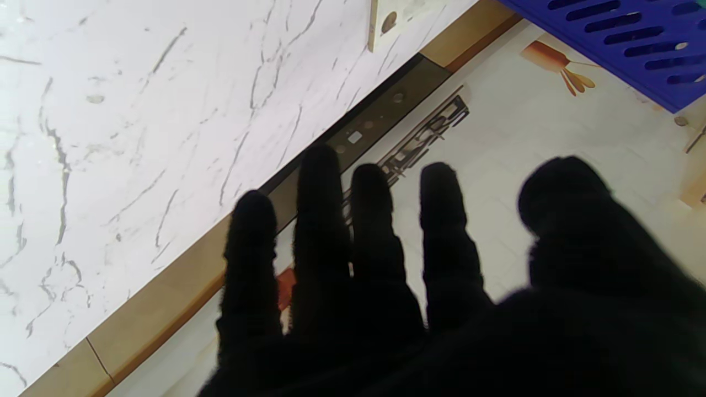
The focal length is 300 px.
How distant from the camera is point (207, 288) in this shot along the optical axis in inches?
21.33

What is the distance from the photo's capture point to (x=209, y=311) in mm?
530

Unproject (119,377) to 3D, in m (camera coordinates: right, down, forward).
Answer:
(-0.370, 0.296, 0.491)

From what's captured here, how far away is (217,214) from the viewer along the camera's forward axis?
0.341 meters

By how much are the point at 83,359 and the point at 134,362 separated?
0.078 metres

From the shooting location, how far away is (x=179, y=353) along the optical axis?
0.506 metres

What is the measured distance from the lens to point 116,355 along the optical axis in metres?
0.496

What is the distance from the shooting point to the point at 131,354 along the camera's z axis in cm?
50.0

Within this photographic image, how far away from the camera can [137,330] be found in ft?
1.672

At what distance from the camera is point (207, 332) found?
520 mm

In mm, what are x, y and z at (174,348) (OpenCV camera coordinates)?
(-288, 256, 508)

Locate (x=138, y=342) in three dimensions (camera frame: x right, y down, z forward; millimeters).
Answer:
(-348, 245, 506)

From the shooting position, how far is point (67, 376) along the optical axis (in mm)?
473
